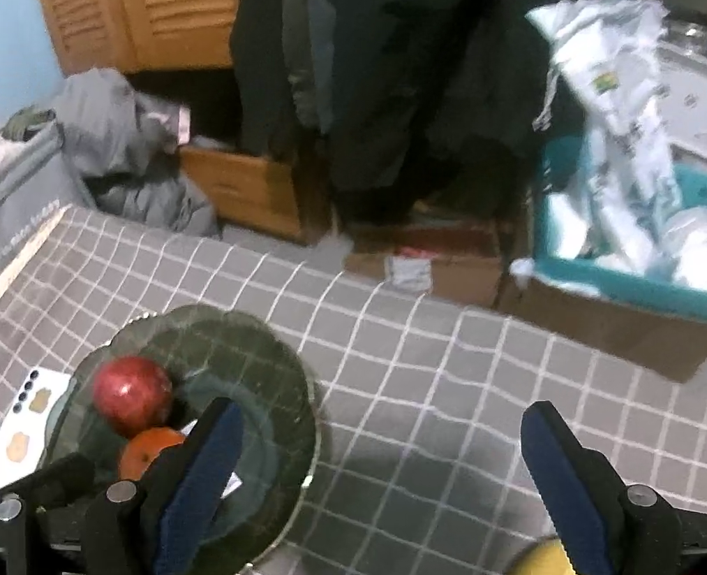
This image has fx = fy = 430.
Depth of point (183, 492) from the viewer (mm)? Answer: 75
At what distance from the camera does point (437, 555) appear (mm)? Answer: 234
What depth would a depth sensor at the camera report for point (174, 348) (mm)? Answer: 376
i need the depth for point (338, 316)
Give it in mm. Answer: 371
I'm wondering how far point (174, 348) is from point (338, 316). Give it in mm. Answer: 158
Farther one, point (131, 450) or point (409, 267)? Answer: point (409, 267)
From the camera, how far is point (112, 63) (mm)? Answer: 779
